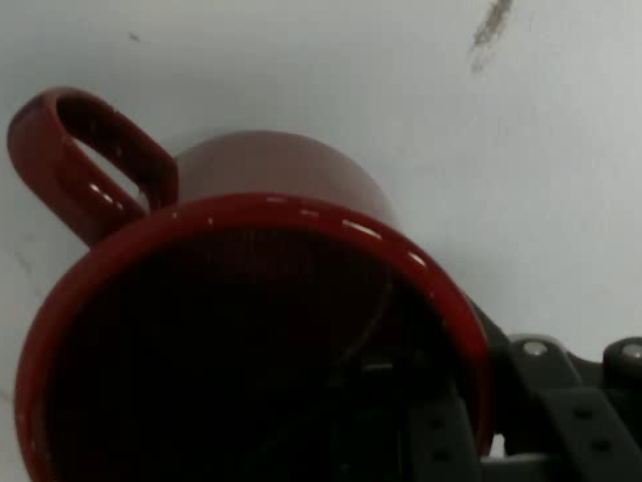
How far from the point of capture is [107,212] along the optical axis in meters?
0.16

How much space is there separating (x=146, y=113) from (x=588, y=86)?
0.14 meters

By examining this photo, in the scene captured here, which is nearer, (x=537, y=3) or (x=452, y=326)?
(x=452, y=326)

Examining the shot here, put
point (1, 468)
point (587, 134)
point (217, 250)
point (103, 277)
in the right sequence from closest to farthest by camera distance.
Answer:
point (103, 277), point (217, 250), point (587, 134), point (1, 468)

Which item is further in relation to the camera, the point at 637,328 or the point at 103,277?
the point at 637,328

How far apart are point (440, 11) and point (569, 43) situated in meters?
0.04

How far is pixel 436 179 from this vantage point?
0.835 ft

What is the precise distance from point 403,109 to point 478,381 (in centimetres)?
11.9

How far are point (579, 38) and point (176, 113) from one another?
127 mm

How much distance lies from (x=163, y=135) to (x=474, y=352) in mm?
144

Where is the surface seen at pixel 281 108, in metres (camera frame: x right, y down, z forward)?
(-0.013, -0.042, 0.254)

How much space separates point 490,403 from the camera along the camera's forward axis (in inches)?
6.16

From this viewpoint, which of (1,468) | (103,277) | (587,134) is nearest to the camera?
(103,277)

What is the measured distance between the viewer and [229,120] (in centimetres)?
25.5

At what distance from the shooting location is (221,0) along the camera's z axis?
0.815 ft

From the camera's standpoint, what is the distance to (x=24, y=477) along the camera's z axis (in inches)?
11.36

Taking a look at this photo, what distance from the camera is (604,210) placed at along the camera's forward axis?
25.3cm

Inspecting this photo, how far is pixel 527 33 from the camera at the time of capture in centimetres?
24.5

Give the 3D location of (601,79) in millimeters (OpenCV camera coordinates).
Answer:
(86, -49, 246)

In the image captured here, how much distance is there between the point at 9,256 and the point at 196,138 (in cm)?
7.7

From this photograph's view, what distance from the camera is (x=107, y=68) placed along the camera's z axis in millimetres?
255

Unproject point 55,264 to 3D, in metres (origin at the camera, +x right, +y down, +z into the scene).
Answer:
(-0.090, 0.008, 0.270)

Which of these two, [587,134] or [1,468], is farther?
[1,468]
